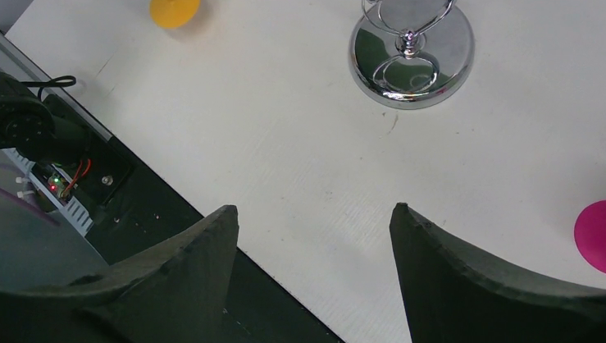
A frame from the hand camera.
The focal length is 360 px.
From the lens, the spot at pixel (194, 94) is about 49.0 cm away.
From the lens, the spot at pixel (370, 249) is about 39.4 cm away.
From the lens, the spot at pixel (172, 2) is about 47.2 cm away.
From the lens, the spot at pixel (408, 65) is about 40.3 cm away.
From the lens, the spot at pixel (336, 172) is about 42.0 cm away.
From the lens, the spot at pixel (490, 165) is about 37.9 cm away.
